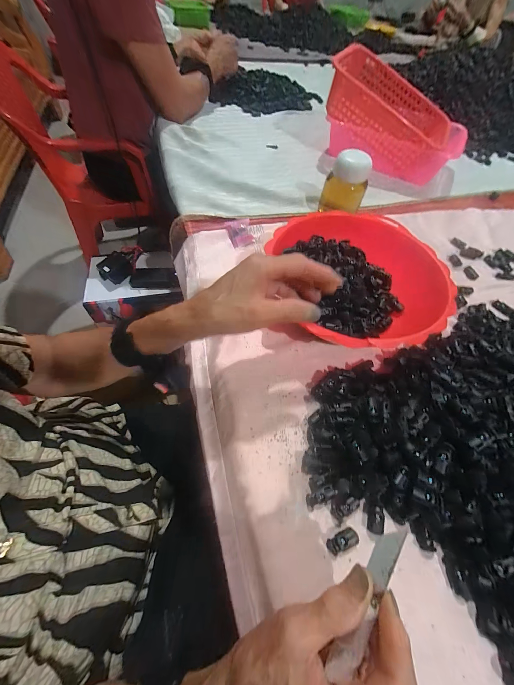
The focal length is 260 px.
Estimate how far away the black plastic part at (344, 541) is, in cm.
23.3
